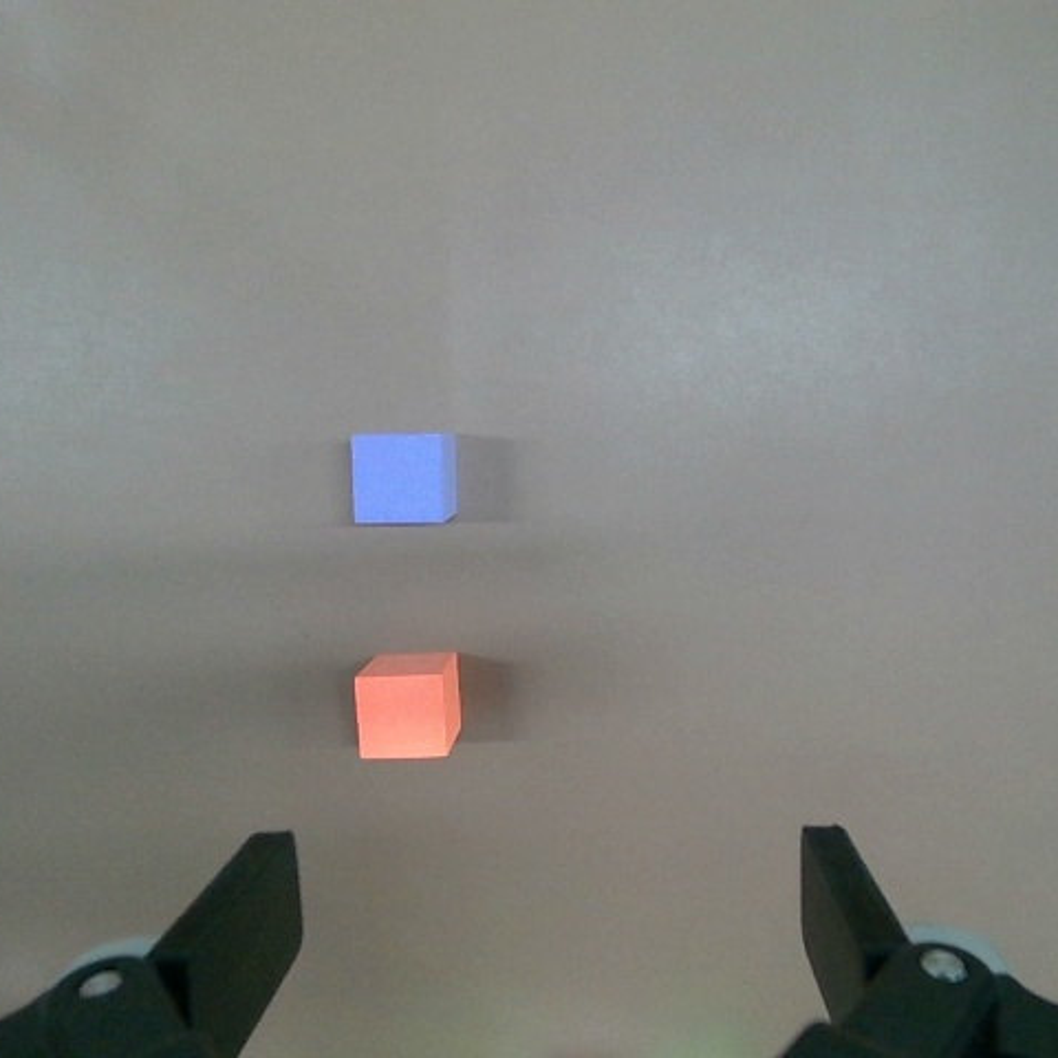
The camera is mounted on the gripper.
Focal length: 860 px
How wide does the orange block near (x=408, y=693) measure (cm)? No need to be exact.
Roughly 7 cm.
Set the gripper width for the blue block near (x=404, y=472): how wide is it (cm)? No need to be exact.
Roughly 7 cm.
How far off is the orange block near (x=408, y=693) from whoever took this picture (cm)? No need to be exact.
Roughly 59 cm.
